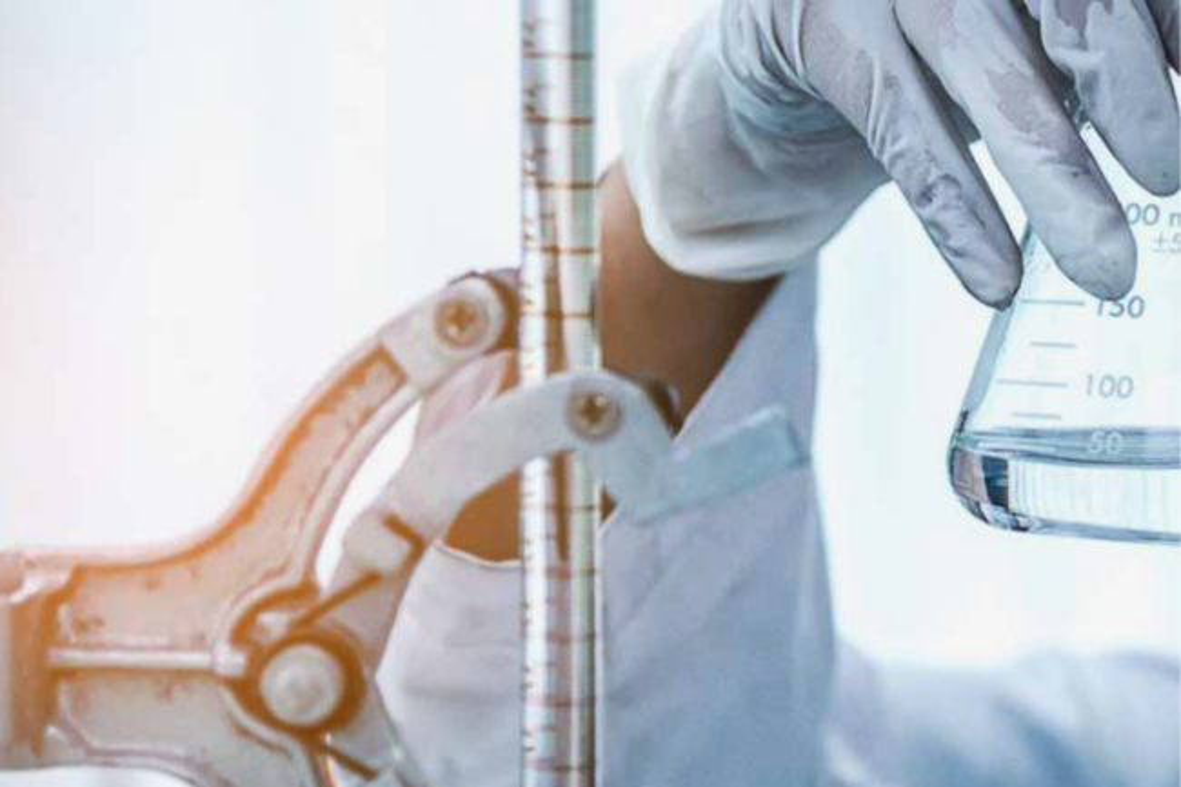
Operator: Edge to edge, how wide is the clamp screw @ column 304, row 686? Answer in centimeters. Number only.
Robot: 1.3
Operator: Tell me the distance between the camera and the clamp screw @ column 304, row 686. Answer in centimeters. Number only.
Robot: 37.4
